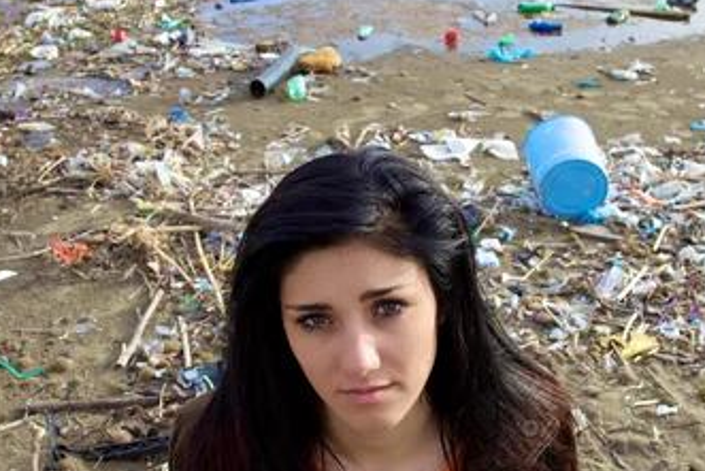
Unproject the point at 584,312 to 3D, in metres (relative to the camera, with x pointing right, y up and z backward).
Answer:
(1.42, -0.47, -4.69)

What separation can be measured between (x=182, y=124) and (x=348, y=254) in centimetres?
599

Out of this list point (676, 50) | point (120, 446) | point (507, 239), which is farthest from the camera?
point (676, 50)

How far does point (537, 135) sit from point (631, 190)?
876mm

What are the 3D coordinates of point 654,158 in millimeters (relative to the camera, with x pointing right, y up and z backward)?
(2619, 664, -6552)

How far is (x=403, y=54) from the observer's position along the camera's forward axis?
9509 mm

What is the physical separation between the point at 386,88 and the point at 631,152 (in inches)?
111

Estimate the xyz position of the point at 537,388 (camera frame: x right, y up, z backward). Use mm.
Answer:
(451, -371, -1871)

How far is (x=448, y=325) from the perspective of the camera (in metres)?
1.84

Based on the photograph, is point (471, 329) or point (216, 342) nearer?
point (471, 329)

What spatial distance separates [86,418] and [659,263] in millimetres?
3588

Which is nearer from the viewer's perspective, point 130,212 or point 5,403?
point 5,403

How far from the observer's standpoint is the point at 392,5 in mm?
11525

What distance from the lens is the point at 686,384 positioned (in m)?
4.10

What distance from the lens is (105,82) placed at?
28.1 feet

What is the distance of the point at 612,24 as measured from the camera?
10.6 meters

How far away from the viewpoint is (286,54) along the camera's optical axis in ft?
28.6

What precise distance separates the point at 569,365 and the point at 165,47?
22.8 feet

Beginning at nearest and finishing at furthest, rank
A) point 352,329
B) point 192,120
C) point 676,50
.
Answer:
point 352,329 → point 192,120 → point 676,50

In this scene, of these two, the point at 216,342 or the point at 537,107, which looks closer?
the point at 216,342

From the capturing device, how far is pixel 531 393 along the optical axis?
1.85 meters

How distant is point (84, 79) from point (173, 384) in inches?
214

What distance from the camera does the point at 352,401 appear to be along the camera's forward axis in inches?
62.8
